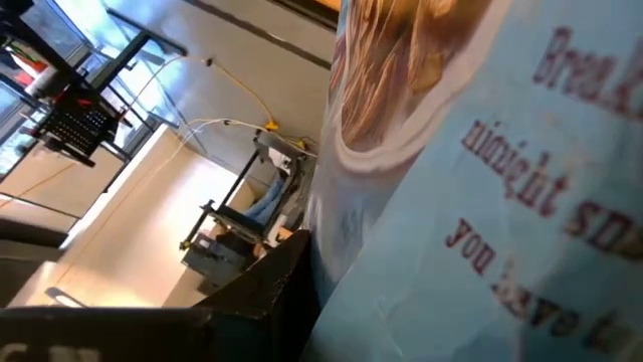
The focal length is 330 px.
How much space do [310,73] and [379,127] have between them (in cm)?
222.0

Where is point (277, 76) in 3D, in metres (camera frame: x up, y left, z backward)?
(0.793, 0.345, -2.401)

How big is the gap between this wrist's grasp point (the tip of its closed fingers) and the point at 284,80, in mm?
2443

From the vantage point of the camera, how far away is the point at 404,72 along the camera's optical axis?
0.077m

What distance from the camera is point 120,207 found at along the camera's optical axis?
403.2cm

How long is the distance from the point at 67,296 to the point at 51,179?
1331mm

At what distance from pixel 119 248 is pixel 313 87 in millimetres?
3188

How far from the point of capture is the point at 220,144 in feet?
14.244

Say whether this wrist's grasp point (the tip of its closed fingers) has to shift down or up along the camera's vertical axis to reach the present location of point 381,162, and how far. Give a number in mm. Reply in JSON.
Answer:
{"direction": "up", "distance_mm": 24}

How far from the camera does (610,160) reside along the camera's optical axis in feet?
0.120

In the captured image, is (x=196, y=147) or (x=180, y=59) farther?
(x=196, y=147)

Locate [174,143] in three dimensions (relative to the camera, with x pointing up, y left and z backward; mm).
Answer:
(570, 2089, -4506)

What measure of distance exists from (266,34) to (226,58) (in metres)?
0.642

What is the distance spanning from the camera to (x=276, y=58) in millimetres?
2209

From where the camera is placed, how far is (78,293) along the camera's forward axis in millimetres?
3625

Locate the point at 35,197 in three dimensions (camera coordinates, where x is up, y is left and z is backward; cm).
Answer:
(-13.4, 291.0, -323.9)

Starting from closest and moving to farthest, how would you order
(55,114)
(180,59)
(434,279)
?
(434,279) → (55,114) → (180,59)

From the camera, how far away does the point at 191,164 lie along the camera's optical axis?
14.626 ft

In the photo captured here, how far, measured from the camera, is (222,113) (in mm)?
3505

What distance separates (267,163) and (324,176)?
150.77 inches

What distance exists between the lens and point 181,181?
4305 millimetres

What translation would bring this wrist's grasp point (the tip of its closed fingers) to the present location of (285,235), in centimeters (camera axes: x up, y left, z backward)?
(-49.6, 39.6, -315.0)

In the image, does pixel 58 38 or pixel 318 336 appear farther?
pixel 58 38

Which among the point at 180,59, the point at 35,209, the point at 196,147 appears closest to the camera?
the point at 180,59

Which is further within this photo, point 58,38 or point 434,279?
point 58,38

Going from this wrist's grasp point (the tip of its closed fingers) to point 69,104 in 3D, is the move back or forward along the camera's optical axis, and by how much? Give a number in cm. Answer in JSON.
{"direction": "forward", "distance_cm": 188.7}

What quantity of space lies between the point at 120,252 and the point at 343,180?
453.8 centimetres
